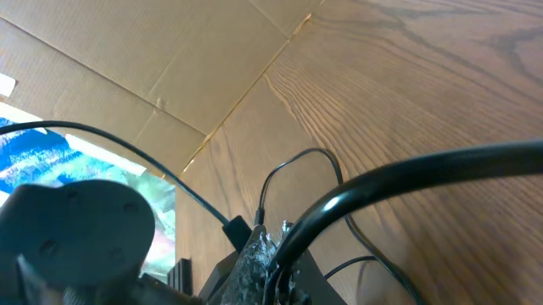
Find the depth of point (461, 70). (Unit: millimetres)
approximately 343 mm
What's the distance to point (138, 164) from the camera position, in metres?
approximately 0.876 m
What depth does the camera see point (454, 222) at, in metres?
approximately 0.272 m
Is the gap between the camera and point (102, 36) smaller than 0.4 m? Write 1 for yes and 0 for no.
0
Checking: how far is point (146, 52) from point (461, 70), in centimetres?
approximately 68.0 cm
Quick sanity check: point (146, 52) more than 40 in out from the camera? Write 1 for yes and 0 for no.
0
